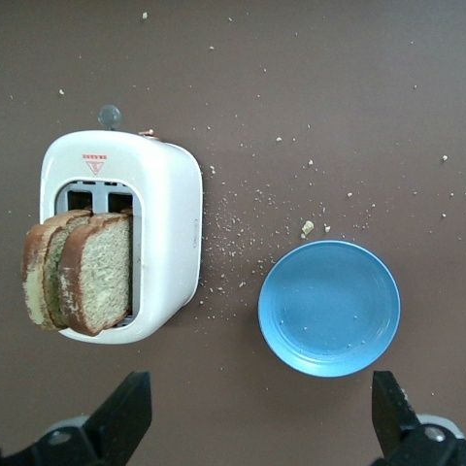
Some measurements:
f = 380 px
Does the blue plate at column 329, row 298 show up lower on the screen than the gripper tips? No.
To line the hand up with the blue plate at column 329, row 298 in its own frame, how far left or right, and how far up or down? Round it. It's 0.07 m right and 0.06 m down.
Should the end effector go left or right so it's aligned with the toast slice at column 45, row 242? Going by the photo, left.
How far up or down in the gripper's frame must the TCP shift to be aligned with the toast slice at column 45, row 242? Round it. The gripper should go 0.04 m up.
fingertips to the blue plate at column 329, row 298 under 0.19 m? no
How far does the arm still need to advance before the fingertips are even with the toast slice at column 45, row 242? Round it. 0.15 m or so.
